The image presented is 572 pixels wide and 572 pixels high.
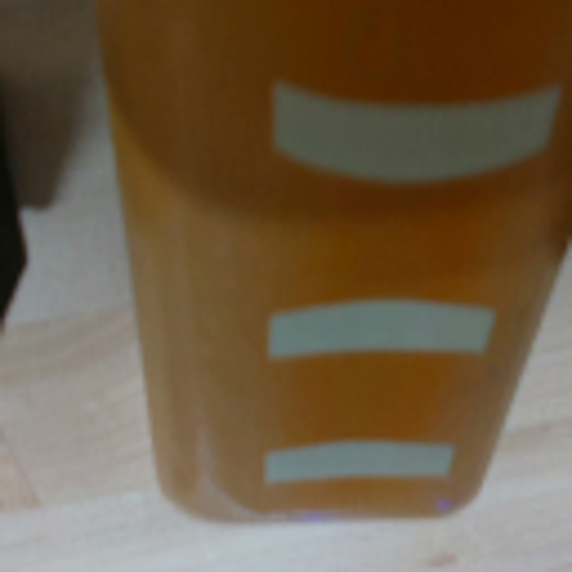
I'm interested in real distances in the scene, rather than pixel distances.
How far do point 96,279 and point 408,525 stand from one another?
0.250ft

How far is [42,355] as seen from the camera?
0.09m

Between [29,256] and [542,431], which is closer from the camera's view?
[29,256]

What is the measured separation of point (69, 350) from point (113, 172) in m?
0.03

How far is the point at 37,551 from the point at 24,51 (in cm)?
8.4

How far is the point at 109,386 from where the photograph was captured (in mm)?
93

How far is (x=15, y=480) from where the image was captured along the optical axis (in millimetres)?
104

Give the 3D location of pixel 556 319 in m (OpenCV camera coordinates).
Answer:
(0.043, 0.004, 0.090)

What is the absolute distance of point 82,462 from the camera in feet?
0.34

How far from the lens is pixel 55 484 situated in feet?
0.34

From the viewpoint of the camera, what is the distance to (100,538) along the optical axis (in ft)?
0.38

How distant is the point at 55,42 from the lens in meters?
0.06

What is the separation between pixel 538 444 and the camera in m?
0.11

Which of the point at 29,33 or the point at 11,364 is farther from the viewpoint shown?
the point at 11,364

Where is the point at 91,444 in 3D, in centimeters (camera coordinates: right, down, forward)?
(-3.5, 2.1, 10.0)

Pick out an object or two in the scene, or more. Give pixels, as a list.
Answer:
- bread [337,270]

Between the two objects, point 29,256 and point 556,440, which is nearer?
point 29,256

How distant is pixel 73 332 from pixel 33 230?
0.01 meters
